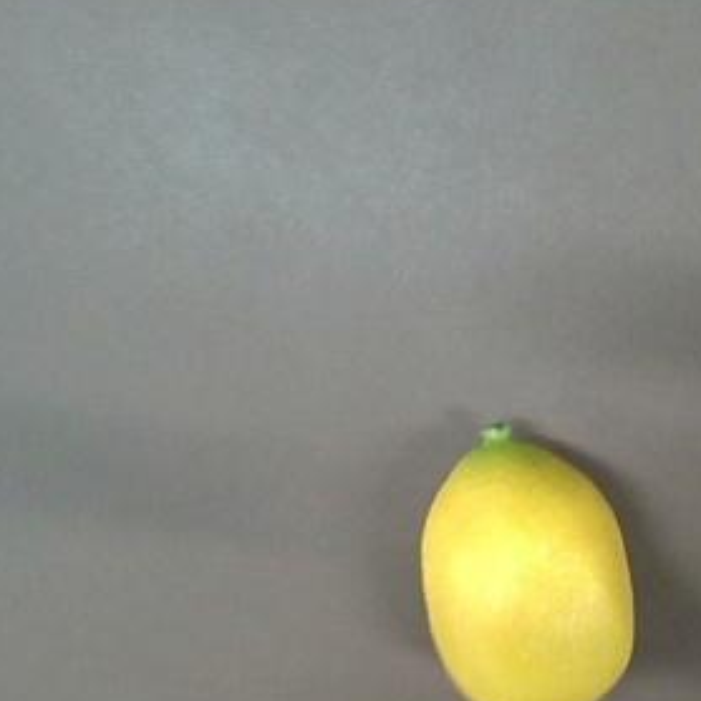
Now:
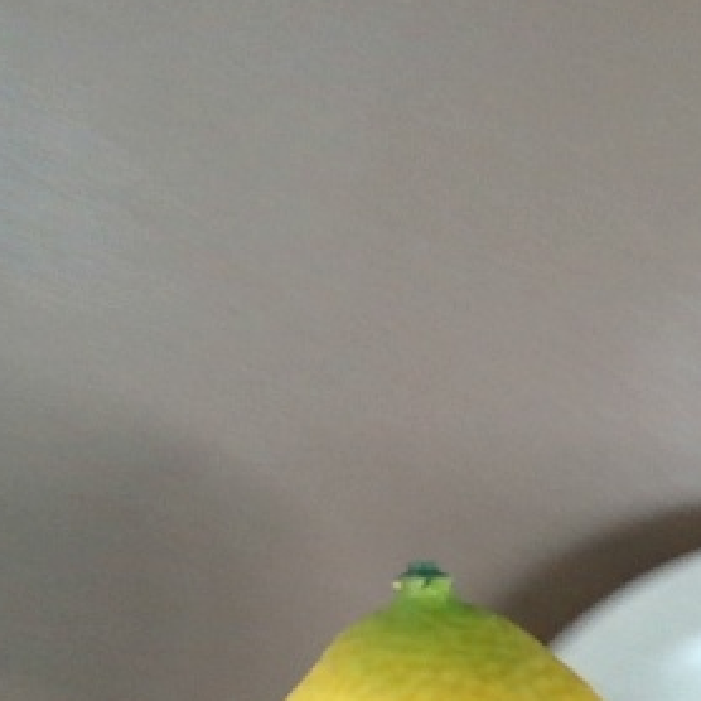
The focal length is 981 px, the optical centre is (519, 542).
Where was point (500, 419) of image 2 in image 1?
out of view
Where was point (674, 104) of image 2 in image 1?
out of view
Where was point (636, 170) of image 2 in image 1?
out of view
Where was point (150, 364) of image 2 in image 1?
out of view
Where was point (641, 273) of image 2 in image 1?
out of view
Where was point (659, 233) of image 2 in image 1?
out of view
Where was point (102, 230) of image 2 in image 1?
out of view
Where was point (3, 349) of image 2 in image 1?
out of view
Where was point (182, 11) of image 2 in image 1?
out of view
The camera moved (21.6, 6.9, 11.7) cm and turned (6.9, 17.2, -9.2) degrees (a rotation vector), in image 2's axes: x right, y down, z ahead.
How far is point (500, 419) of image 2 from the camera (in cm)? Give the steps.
In image 1: out of view, so can't triangulate
Depth ≈ 25.7 cm
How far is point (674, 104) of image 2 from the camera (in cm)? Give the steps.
In image 1: out of view, so can't triangulate
Depth ≈ 25.1 cm
